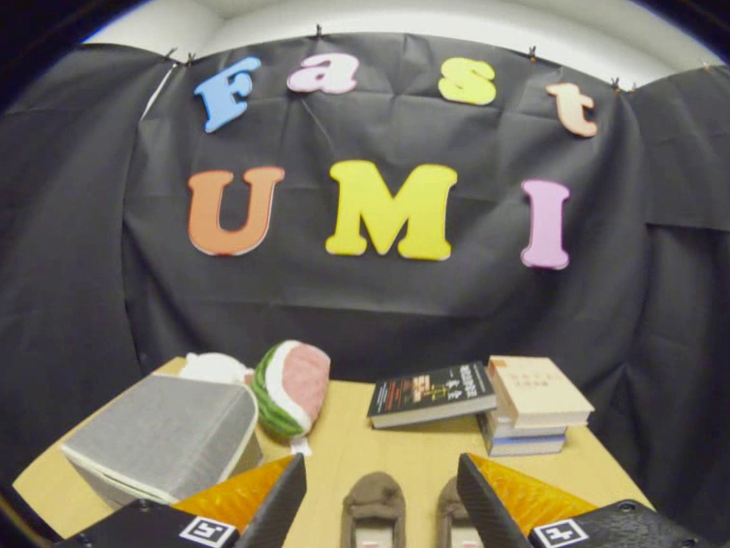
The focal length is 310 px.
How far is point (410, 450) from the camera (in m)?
0.541
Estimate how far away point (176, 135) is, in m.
0.703
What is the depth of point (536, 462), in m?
0.494
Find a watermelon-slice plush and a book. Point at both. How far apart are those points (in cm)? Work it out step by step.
Watermelon-slice plush: at (289, 384), depth ≈ 54.3 cm
Book: at (448, 392), depth ≈ 60.6 cm
Gap in the image plane ≈ 30.3 cm
Depth gap = 60.6 - 54.3 = 6.3 cm
Total distance = sqrt(gap in the image plane^2 + depth gap^2) = sqrt(30.3^2 + 6.3^2) = 30.9 cm
